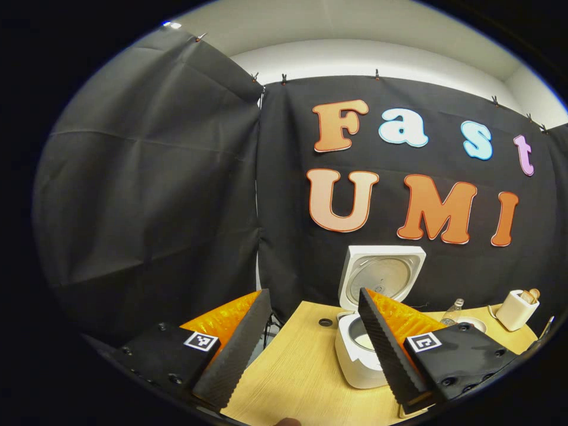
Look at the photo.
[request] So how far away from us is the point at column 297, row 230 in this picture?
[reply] 95.0 cm
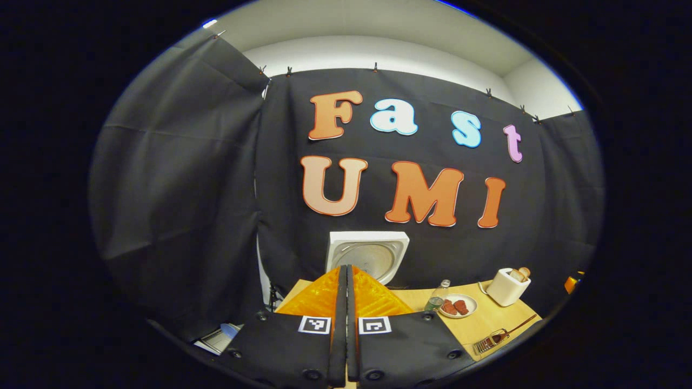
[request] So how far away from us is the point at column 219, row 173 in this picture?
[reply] 59.9 cm
